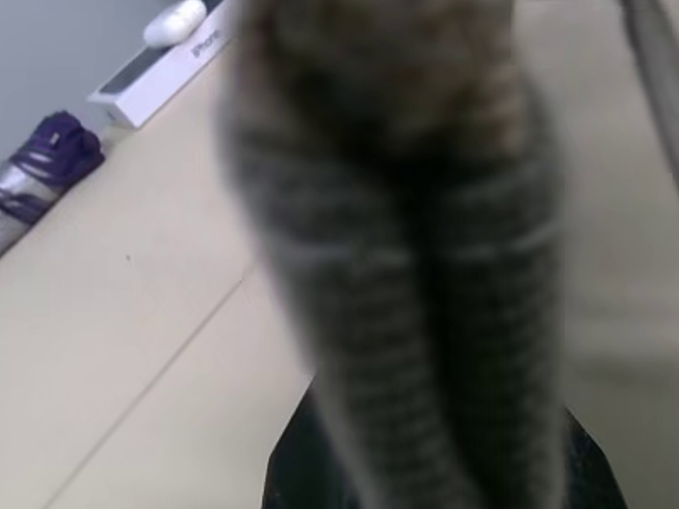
The camera is separated from the spot at pixel (121,254) by 34 cm.
Of the spot at pixel (199,299) and the spot at pixel (284,481), the camera is closer to the spot at pixel (284,481).
Comparing the spot at pixel (288,508) and the spot at pixel (158,54), the more distant object is the spot at pixel (158,54).
The camera depth at the spot at pixel (293,451) is 7 cm.
By my estimate, the spot at pixel (281,482) is 7 cm from the camera.
